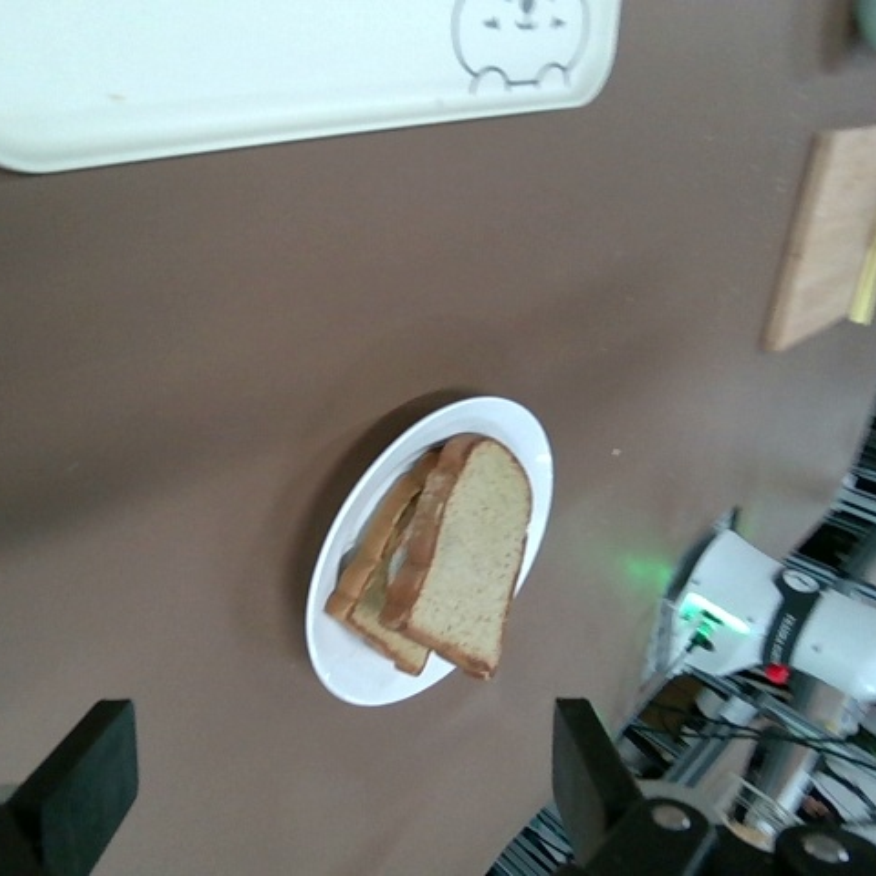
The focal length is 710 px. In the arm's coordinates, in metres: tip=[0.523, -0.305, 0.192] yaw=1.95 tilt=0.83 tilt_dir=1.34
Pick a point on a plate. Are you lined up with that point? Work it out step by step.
Plate: at (367, 672)
Where the gripper would land if it went straight down: (46, 427)
Gap right in the image ~ 0.144 m
Gap up in the image ~ -0.233 m
Image right, in the arm's axes = (cos(yaw), sin(yaw)) = (cos(1.95), sin(1.95)) = (-0.370, 0.929)
Image up, in the arm's axes = (-sin(yaw), cos(yaw)) = (-0.929, -0.370)
Move = gap right * image right + gap up * image up = 0.144 * (-0.370, 0.929) + (-0.233) * (-0.929, -0.370) = (0.163, 0.220) m
New position = tip + move = (0.523, -0.305) + (0.163, 0.220) = (0.686, -0.085) m
Length of the move = sqrt(0.163**2 + 0.220**2) = 0.274 m
Lined up (within 0.02 m)? 0.274 >= 0.02, so no
